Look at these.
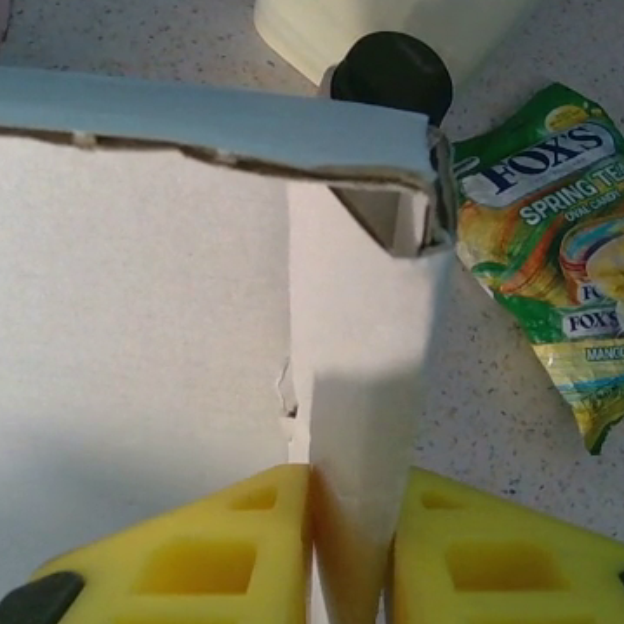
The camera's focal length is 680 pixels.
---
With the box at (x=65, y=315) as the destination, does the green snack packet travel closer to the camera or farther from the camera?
closer

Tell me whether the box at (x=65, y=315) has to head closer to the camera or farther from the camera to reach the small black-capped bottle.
farther

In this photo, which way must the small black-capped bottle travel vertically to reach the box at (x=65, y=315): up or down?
down

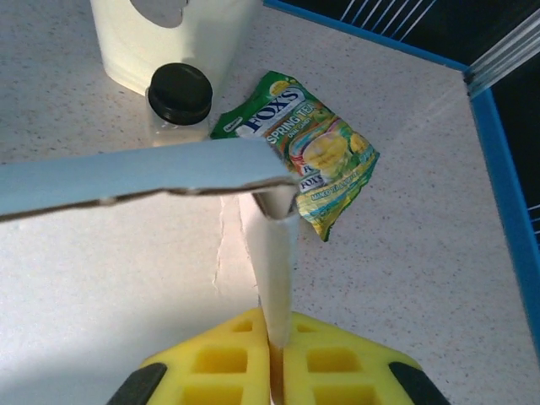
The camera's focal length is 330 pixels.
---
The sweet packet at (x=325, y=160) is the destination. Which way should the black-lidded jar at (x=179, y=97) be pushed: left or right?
right

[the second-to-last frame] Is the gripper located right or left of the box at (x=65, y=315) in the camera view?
right

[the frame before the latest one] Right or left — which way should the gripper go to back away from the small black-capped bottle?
left

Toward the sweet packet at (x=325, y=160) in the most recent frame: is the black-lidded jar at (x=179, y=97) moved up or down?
down

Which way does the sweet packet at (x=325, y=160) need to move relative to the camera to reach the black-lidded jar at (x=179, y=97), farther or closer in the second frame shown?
closer

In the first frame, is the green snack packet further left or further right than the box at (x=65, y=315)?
right

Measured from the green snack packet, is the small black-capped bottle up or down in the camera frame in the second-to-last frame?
up

